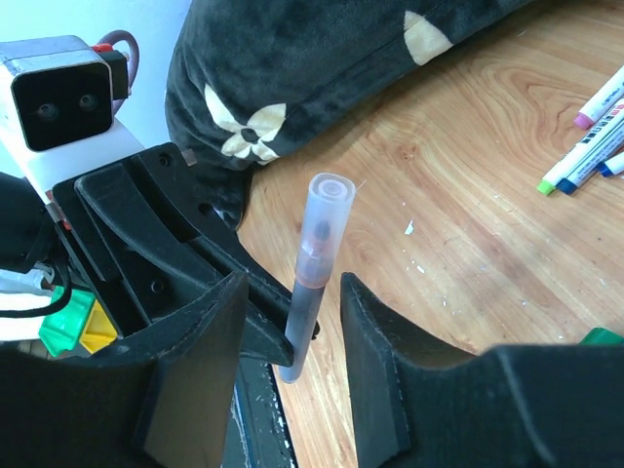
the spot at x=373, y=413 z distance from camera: 64 mm
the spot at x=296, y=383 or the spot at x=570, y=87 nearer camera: the spot at x=570, y=87
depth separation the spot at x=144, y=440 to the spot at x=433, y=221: 272 mm
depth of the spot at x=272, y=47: 365 mm
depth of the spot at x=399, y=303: 330 mm
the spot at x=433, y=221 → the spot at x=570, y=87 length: 140 mm
